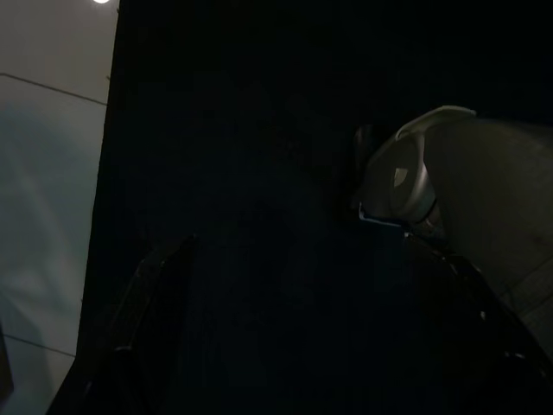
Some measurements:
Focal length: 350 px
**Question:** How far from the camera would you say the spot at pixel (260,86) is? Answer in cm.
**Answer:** It's 57.2 centimetres away.

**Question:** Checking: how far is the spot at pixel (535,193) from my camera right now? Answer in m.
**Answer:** I'd estimate 0.129 metres.

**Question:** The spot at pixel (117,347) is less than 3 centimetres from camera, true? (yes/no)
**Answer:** no

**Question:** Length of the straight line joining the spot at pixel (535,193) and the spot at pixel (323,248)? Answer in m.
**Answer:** About 0.498 metres.

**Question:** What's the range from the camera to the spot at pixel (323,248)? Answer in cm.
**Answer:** Close to 62.0 centimetres.

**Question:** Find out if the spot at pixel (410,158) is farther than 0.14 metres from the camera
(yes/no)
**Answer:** yes

